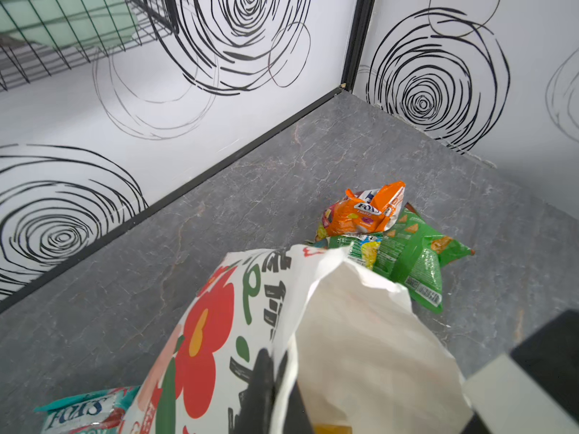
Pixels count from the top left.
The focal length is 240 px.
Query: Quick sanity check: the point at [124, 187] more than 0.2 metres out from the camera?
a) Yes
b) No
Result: a
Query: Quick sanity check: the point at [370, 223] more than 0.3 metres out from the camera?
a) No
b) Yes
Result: b
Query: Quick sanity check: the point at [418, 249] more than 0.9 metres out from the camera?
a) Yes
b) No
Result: b
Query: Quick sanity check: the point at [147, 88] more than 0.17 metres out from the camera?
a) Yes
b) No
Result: a
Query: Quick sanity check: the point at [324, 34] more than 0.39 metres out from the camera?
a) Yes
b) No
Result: a
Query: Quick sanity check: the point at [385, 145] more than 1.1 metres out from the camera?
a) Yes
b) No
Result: b
